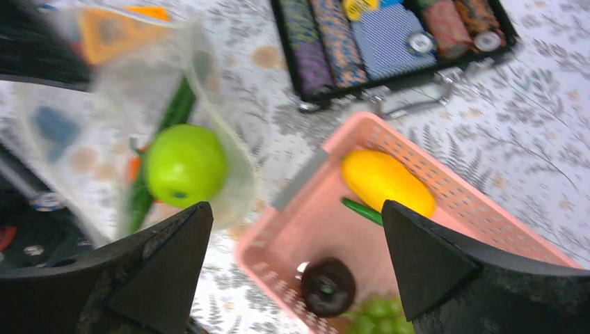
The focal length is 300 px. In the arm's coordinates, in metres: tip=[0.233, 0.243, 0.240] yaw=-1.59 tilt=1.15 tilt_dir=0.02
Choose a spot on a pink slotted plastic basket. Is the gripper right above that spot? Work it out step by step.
Pink slotted plastic basket: pixel (306, 229)
Spot straight below the gripper: (315, 235)
Error right in the image ≈ -0.011 m
Error up in the image ≈ 0.008 m
Image right, in the arm's axes = (cos(yaw), sin(yaw)) = (cos(-1.59), sin(-1.59)) = (-0.019, -1.000)
Image up, in the arm's axes = (-sin(yaw), cos(yaw)) = (1.000, -0.019)
Move = error right × image right + error up × image up = -0.011 × (-0.019, -1.000) + 0.008 × (1.000, -0.019) = (0.008, 0.011) m
Target = tip + move = (0.233, 0.243) + (0.008, 0.011) = (0.241, 0.254) m
Distance to move = √(0.008² + 0.011²) = 0.014 m
Lined up (within 0.02 m)? 0.014 < 0.02, so yes
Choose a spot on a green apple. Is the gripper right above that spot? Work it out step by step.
Green apple: pixel (185, 154)
Spot straight below the gripper: (315, 235)
Error right in the image ≈ -0.109 m
Error up in the image ≈ 0.064 m
Image right, in the arm's axes = (cos(yaw), sin(yaw)) = (cos(-1.59), sin(-1.59)) = (-0.019, -1.000)
Image up, in the arm's axes = (-sin(yaw), cos(yaw)) = (1.000, -0.019)
Move = error right × image right + error up × image up = -0.109 × (-0.019, -1.000) + 0.064 × (1.000, -0.019) = (0.066, 0.108) m
Target = tip + move = (0.233, 0.243) + (0.066, 0.108) = (0.299, 0.351) m
Distance to move = √(0.066² + 0.108²) = 0.127 m
Lined up (within 0.02 m)? 0.127 ≥ 0.02, so no
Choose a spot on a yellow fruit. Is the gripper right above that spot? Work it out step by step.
Yellow fruit: pixel (380, 179)
Spot straight below the gripper: (315, 235)
Error right in the image ≈ 0.073 m
Error up in the image ≈ 0.056 m
Image right, in the arm's axes = (cos(yaw), sin(yaw)) = (cos(-1.59), sin(-1.59)) = (-0.019, -1.000)
Image up, in the arm's axes = (-sin(yaw), cos(yaw)) = (1.000, -0.019)
Move = error right × image right + error up × image up = 0.073 × (-0.019, -1.000) + 0.056 × (1.000, -0.019) = (0.055, -0.074) m
Target = tip + move = (0.233, 0.243) + (0.055, -0.074) = (0.288, 0.169) m
Distance to move = √(0.055² + (-0.074)²) = 0.092 m
Lined up (within 0.02 m)? 0.092 ≥ 0.02, so no
